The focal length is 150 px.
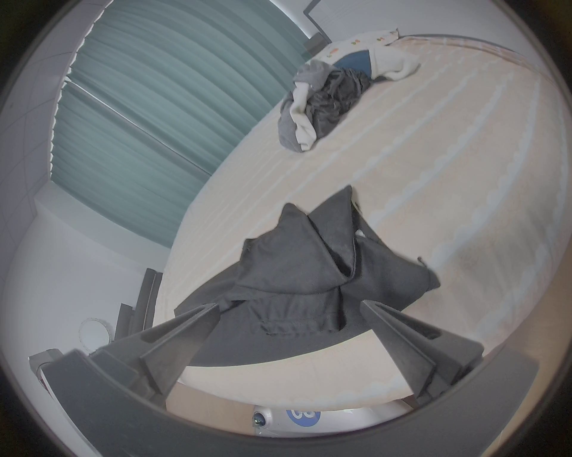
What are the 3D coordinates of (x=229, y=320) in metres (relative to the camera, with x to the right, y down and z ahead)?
(-0.096, 0.160, 0.236)

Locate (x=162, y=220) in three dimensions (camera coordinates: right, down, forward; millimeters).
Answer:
(-1769, -121, 1859)

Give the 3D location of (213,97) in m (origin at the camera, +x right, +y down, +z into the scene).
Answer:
(-0.657, -1.202, 1.069)

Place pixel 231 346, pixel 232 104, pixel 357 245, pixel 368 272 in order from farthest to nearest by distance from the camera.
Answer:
pixel 232 104
pixel 231 346
pixel 357 245
pixel 368 272

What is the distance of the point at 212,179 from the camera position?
44.92 inches

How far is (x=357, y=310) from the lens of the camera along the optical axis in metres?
0.13

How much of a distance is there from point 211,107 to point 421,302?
5.821 ft

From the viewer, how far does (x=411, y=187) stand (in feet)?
0.48

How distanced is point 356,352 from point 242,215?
367 mm

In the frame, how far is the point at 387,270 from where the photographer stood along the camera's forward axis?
0.401 feet

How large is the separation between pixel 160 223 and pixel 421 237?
2.65 meters

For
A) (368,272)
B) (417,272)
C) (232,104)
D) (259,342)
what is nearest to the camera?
(417,272)

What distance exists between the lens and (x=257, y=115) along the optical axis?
1283 millimetres

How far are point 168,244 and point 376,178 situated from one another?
2.92 meters

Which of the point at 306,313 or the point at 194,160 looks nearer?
the point at 306,313

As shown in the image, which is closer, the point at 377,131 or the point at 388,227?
the point at 388,227

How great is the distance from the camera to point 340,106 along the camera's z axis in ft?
0.94

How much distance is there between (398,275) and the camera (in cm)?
11.5

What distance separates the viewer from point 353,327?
0.12 m

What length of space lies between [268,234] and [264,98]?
1.54 meters

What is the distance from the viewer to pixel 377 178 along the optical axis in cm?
18.3

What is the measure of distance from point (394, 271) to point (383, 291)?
0.02 m

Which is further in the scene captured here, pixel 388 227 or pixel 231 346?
pixel 231 346
